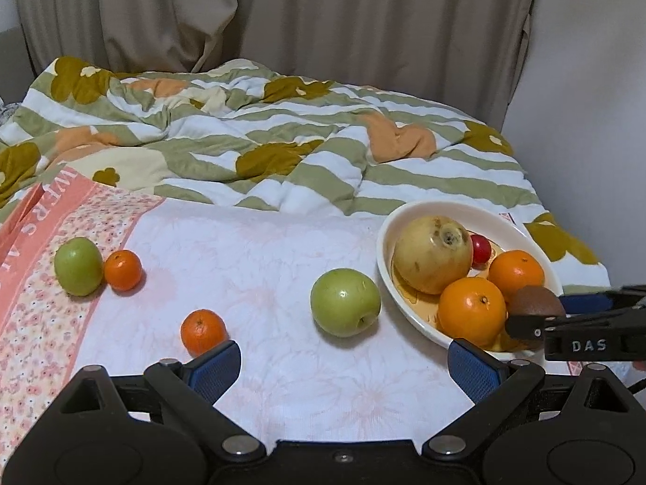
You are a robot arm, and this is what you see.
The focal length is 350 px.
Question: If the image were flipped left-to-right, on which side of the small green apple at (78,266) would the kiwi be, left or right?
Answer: left

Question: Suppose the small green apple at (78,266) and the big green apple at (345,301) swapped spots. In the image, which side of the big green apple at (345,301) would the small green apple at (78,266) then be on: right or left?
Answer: right

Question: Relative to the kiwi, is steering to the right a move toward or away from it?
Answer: toward

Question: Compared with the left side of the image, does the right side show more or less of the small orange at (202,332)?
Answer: less

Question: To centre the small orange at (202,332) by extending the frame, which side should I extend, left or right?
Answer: left

